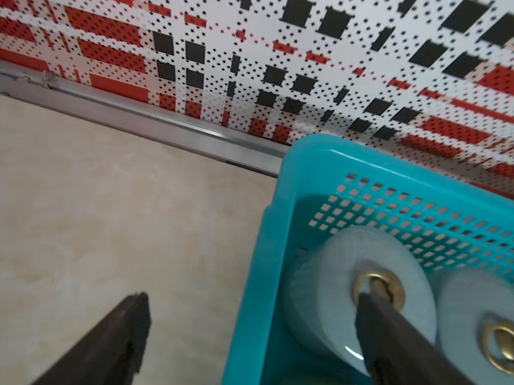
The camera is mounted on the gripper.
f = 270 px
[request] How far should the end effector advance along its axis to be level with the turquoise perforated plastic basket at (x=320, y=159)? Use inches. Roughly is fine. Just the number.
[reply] 4
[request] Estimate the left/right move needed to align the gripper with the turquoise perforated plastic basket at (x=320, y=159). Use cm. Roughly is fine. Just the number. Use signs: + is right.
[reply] +5
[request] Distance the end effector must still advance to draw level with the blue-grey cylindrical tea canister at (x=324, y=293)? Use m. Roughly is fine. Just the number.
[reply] 0.04
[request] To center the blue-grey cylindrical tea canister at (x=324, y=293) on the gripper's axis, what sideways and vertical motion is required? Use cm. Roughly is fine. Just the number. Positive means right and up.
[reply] [+4, -5]
